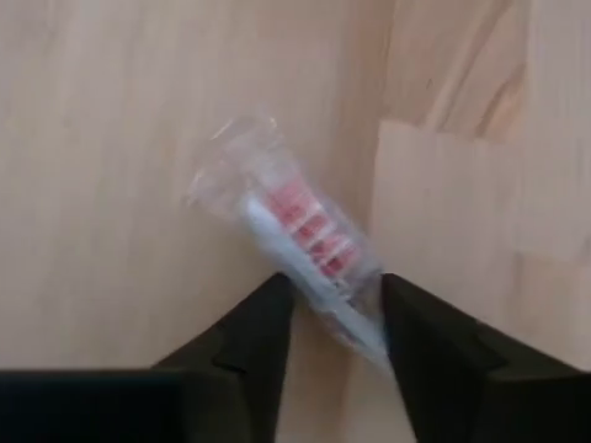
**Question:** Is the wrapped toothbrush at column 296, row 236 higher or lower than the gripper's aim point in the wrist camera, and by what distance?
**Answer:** Roughly 0.017 metres up.

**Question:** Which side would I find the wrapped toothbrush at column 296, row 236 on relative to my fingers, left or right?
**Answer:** The wrapped toothbrush at column 296, row 236? left.

